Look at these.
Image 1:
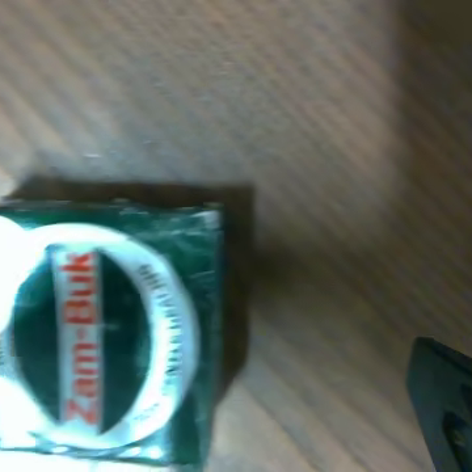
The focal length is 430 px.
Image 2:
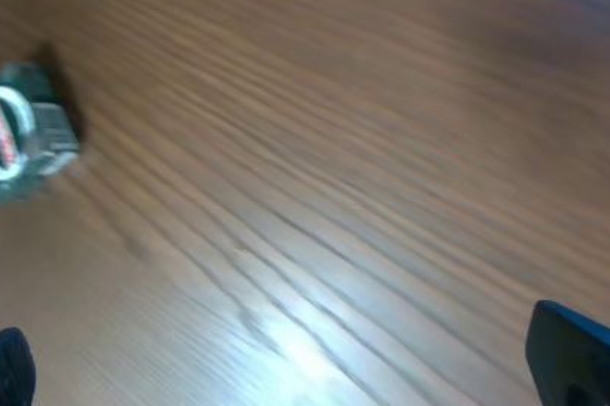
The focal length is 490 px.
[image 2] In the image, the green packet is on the left.
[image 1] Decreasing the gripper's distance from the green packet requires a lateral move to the left.
